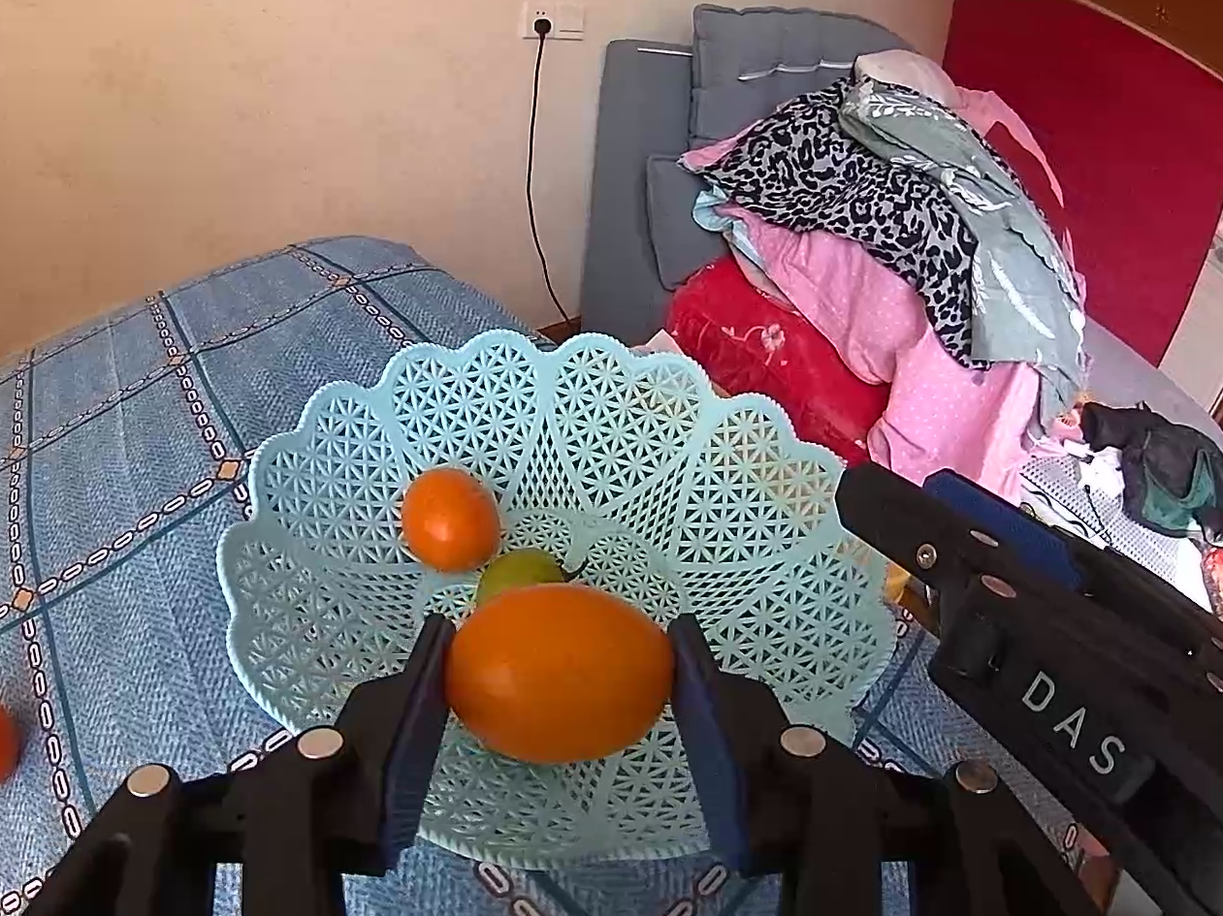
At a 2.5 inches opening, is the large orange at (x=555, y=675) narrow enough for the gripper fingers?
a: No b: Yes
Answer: b
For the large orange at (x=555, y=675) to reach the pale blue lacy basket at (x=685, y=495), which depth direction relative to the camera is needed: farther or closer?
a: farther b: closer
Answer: a
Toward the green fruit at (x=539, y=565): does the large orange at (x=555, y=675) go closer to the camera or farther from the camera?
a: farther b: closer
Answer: a
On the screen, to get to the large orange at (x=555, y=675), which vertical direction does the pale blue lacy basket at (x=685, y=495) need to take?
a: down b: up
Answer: a
